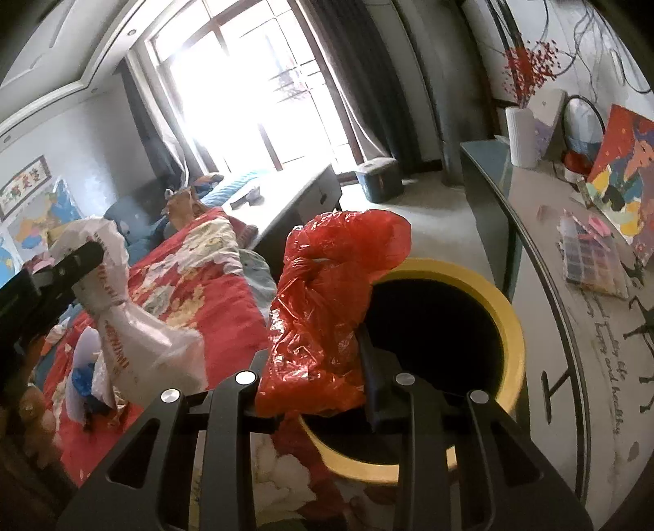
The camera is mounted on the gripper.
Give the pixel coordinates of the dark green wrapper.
No dark green wrapper in view, so I can't say.
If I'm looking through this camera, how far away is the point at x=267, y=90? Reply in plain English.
The camera is 189.6 centimetres from the point at x=267, y=90.
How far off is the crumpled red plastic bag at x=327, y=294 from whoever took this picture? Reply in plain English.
Roughly 11.4 centimetres.
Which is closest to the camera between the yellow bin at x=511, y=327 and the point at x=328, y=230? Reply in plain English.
The point at x=328, y=230 is closest.
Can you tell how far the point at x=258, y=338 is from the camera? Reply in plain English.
About 22.9 centimetres.
